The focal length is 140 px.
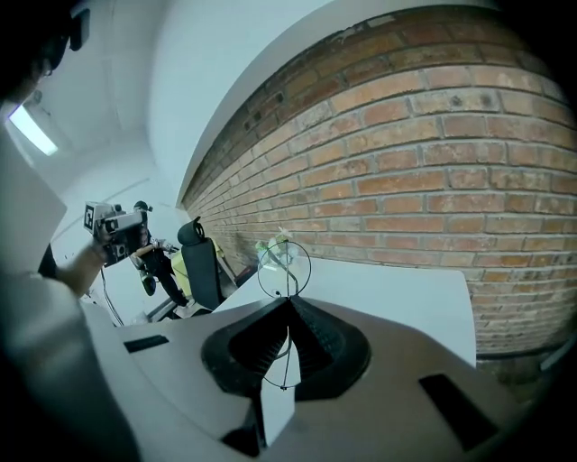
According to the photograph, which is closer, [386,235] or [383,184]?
[383,184]

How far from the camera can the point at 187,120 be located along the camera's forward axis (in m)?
0.471

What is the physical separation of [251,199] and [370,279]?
0.653 metres

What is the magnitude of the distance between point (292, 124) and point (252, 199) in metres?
0.423

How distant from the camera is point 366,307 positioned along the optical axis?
323 mm

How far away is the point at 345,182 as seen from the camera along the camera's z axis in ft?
1.227

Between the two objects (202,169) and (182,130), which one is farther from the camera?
(202,169)

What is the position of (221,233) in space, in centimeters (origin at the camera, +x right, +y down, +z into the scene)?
(-70.1, 2.4, 132.6)

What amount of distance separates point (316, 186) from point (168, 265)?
220.5 cm

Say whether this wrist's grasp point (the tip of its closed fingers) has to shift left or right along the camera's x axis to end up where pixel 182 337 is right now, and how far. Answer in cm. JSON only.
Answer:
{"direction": "left", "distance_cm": 4.0}

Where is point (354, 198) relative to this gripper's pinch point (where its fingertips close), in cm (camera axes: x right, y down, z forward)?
(20.4, -15.2, 27.4)

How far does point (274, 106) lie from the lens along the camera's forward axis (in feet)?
1.200

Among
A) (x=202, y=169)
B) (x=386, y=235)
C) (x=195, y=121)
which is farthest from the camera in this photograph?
(x=202, y=169)

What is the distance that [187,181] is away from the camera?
3.425 ft

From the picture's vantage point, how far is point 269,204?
25.07 inches

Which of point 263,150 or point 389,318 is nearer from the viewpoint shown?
point 389,318

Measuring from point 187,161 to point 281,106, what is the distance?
694 mm

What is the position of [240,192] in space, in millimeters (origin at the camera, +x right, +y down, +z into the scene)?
(-279, -219, 740)

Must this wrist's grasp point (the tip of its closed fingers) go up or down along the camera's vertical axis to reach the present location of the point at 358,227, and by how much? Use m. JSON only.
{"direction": "up", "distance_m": 0.063}

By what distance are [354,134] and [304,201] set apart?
277 mm

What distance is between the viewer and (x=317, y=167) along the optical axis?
1.326ft

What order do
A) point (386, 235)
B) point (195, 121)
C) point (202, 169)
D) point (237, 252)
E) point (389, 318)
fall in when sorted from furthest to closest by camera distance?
point (237, 252)
point (202, 169)
point (195, 121)
point (386, 235)
point (389, 318)

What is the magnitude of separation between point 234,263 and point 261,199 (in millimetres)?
1173

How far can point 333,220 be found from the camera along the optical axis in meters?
0.465

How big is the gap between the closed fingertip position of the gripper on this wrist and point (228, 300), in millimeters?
548

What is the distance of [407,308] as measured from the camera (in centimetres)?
26.4

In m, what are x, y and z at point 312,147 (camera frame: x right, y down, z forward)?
(0.072, -0.257, 0.379)
